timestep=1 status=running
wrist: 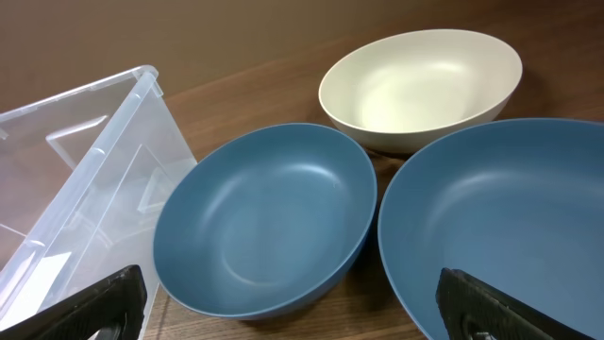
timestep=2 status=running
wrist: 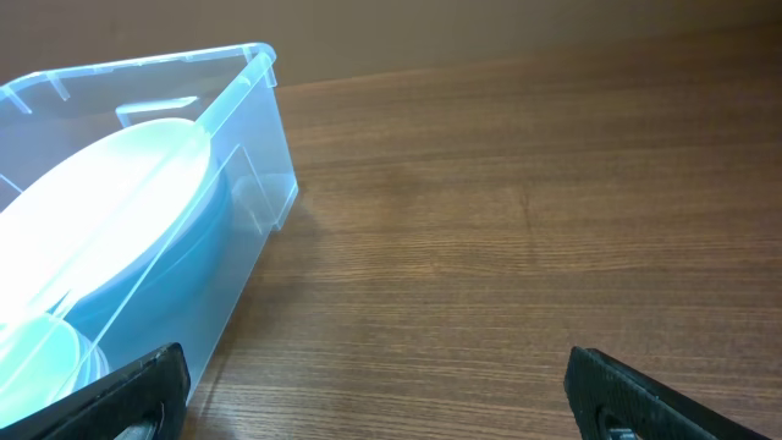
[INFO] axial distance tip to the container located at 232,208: 0.193 meters
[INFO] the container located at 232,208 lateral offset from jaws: 0.114 meters to the left
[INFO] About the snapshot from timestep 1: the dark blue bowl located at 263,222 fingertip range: 0.214 meters
